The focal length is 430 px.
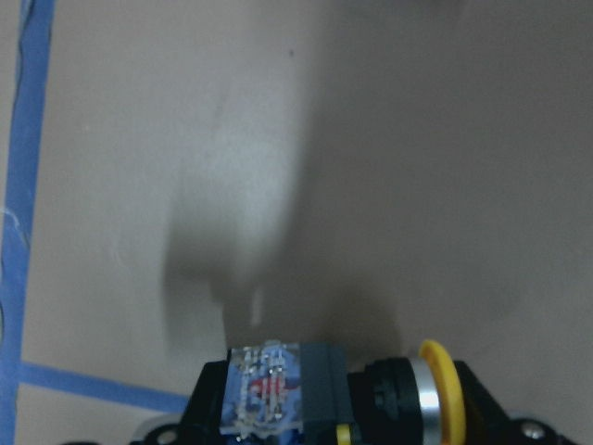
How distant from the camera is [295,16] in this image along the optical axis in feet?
0.50

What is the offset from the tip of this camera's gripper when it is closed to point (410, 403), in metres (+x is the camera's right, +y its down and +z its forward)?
(0.022, -0.003, -0.030)

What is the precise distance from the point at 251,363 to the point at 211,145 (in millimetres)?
84

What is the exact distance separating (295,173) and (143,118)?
0.06 m

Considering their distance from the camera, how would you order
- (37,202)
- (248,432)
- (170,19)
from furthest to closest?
1. (37,202)
2. (170,19)
3. (248,432)

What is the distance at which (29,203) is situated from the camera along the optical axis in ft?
0.57

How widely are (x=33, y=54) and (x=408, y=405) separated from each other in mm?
177

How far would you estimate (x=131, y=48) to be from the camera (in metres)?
0.16

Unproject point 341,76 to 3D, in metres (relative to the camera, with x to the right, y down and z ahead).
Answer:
(0.016, -0.055, 0.161)

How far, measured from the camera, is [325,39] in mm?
156

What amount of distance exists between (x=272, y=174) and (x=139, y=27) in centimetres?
7.1

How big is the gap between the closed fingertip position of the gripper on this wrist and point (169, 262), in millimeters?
83

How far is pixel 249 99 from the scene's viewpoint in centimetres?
16.3

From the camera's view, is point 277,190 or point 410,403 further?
point 277,190

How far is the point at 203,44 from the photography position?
0.513ft

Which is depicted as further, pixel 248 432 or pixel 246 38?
pixel 246 38

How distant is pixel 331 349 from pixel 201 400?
0.05 meters

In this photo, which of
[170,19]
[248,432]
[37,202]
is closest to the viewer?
[248,432]

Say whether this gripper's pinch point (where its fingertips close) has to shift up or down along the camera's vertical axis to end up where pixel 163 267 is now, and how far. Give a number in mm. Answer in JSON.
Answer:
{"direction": "up", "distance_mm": 39}

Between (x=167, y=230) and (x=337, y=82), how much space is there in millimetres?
91

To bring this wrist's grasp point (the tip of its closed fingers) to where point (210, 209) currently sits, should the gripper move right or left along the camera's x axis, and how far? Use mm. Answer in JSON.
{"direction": "left", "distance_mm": 49}

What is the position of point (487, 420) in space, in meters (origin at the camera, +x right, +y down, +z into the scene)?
(0.049, 0.051, 0.112)

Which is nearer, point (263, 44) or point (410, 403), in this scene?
point (410, 403)

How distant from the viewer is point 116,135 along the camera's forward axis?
0.546ft

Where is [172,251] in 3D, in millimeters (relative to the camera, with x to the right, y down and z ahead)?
(-54, 12, 183)

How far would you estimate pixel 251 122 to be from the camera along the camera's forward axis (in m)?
0.17

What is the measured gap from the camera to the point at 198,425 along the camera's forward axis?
11.4 cm
